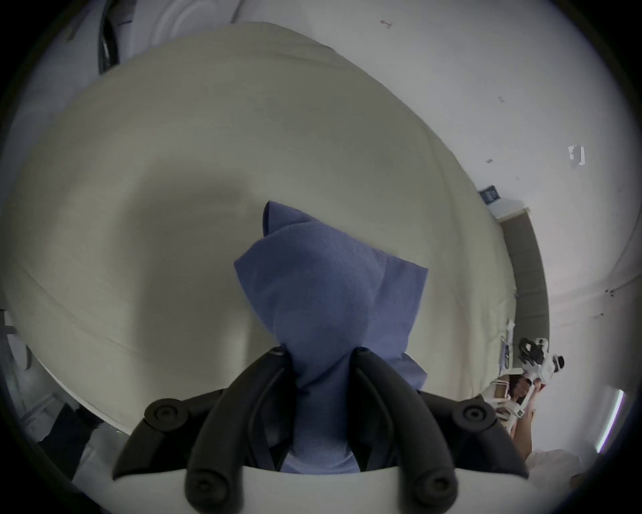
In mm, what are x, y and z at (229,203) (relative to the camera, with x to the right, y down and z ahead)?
(-87, -52, 163)

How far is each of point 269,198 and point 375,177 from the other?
0.605ft

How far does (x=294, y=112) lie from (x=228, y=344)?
12.34 inches

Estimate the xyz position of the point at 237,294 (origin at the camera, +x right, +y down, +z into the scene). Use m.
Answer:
(-0.071, 0.031, 0.149)

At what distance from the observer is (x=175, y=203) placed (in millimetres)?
136

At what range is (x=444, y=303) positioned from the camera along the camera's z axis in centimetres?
30.4

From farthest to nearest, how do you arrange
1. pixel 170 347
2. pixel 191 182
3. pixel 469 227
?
1. pixel 469 227
2. pixel 191 182
3. pixel 170 347

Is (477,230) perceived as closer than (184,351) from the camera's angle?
No

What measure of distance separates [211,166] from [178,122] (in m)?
0.09

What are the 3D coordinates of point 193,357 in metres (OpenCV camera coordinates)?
(-0.102, 0.079, 0.115)

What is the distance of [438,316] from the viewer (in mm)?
286

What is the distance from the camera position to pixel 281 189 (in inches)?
7.62

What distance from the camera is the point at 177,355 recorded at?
0.11 meters

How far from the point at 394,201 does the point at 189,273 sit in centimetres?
29.8

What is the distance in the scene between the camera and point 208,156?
160 mm

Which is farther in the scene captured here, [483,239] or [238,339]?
[483,239]

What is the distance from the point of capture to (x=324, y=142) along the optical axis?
247mm

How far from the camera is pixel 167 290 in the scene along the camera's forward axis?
0.12m

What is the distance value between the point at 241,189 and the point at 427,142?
68.9cm

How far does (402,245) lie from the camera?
271mm

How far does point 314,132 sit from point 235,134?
4.61 inches

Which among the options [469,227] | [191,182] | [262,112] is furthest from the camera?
[469,227]

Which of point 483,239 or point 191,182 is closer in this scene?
point 191,182
